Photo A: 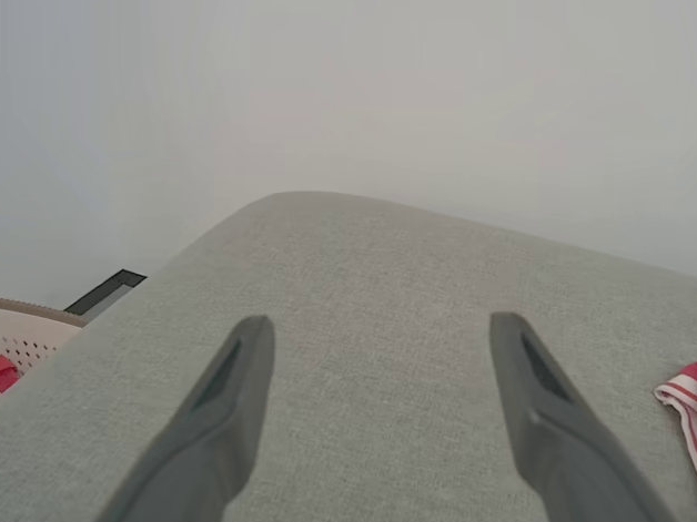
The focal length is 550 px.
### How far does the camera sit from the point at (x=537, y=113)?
About 58.0 centimeters

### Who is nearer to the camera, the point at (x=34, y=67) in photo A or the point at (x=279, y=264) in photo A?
The point at (x=279, y=264) in photo A

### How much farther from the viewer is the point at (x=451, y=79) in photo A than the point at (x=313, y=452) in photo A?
About 32.4 centimeters

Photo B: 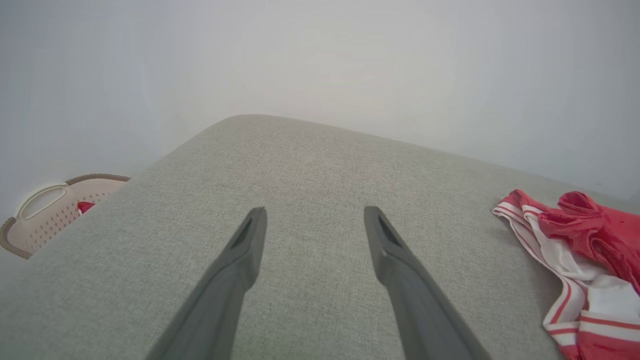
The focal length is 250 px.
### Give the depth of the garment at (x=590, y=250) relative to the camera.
About 20.7 centimeters

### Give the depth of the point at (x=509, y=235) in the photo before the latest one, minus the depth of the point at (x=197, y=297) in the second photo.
40.2 centimeters

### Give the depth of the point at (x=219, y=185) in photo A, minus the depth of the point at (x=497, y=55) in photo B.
31.4 centimeters

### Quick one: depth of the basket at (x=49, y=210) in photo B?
About 53.2 centimeters

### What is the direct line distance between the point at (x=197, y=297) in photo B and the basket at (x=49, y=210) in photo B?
About 74.7 centimeters

